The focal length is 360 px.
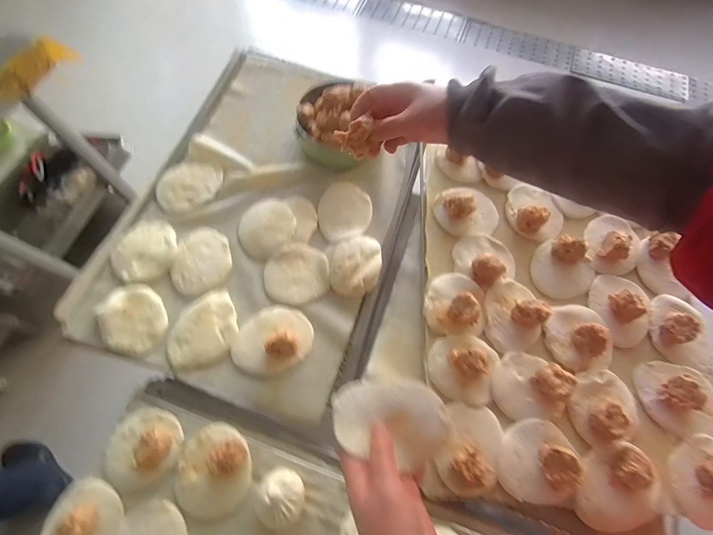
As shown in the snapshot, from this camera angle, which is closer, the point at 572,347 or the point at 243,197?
the point at 572,347

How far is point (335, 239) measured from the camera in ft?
1.82

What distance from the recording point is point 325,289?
1.700 ft

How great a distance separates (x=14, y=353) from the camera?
3.925 ft

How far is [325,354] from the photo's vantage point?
1.619 ft

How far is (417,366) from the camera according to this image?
0.47m

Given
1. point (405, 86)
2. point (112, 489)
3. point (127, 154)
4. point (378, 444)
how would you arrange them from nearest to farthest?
point (378, 444) < point (405, 86) < point (112, 489) < point (127, 154)

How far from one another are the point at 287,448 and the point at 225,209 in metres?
0.37

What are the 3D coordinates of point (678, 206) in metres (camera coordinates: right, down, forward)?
(0.284, -0.053, 0.314)

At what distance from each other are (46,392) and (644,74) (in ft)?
9.63

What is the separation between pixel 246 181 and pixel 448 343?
40.6 centimetres

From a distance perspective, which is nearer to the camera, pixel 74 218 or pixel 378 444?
pixel 378 444

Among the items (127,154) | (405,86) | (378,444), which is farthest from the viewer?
(127,154)

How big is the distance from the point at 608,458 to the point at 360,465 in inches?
12.90

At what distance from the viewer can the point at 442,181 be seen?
23.41 inches

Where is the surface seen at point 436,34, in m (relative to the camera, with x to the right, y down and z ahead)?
(0.435, -1.272, 1.949)

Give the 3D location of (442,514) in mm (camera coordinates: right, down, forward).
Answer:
(102, 292, 421)

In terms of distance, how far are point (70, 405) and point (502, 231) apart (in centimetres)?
153.2

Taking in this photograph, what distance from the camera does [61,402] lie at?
1257mm

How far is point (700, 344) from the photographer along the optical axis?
19.14 inches

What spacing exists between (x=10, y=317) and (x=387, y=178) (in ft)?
4.50

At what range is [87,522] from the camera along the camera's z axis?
0.40m

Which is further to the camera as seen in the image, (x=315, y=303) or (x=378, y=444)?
(x=315, y=303)
